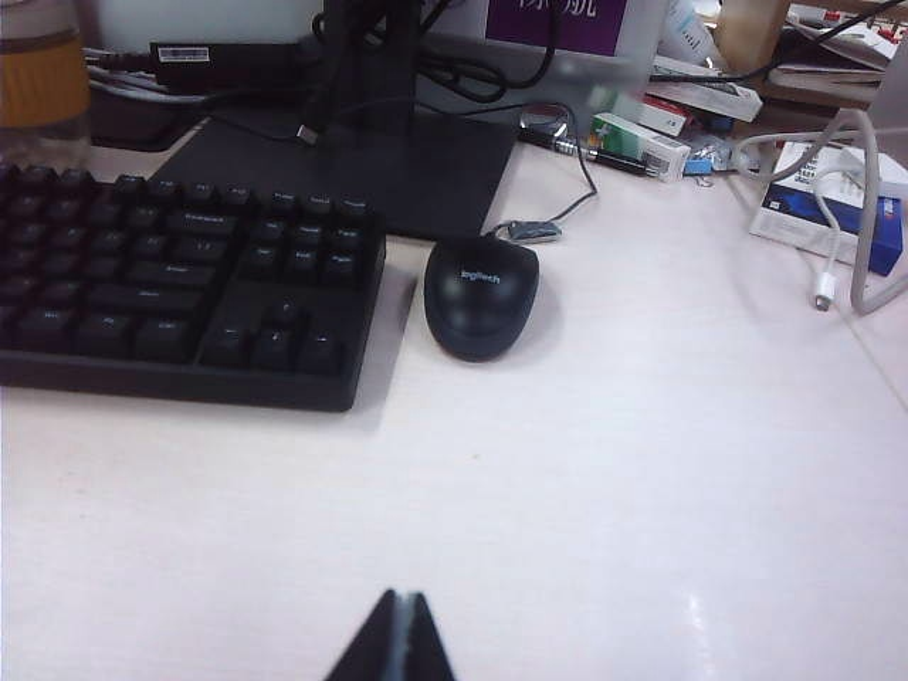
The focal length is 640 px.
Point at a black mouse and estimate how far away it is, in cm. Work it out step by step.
Position in the image: (481, 294)
Opposite edges: (424, 282), (531, 313)
Apparent span = √((531 - 424)² + (313 - 282)²) = 111 px
Actual span ≈ 5.9 cm
Distance = focal length · actual span / apparent span = 640 · 5.9 / 111 = 34.0 cm
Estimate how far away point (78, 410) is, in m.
0.275
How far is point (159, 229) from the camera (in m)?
0.325
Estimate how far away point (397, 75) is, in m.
0.504
